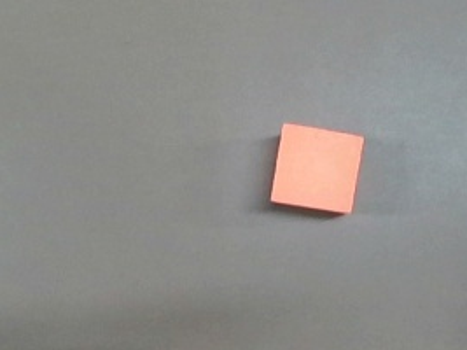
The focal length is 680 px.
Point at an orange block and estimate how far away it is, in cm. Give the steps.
Position in the image: (317, 160)
Endpoints: (276, 162), (357, 175)
Size in pixels = sqrt((357 - 276)**2 + (175 - 162)**2) = 82 px
Real size ~ 6.2 cm
Depth = focal length * real size / size in pixels = 680 * 6.2 / 82 = 51.4 cm
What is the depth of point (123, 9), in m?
0.56
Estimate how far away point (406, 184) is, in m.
0.57
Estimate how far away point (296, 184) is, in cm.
51.2
